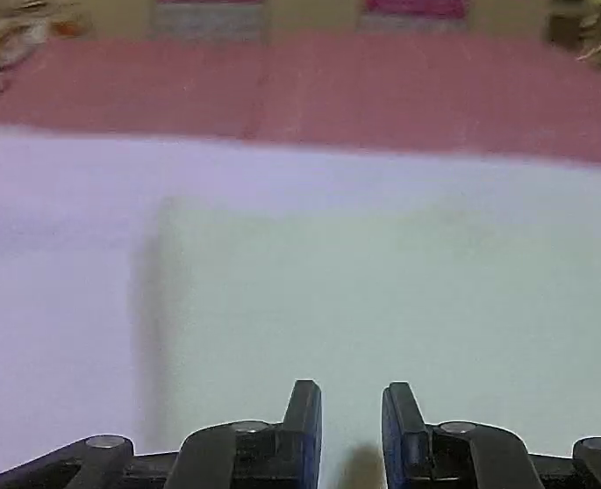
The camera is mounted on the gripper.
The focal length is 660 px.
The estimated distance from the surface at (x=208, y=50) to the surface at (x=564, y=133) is three feet.
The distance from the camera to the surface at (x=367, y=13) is seven feet.
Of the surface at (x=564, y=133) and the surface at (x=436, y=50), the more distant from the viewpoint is the surface at (x=436, y=50).
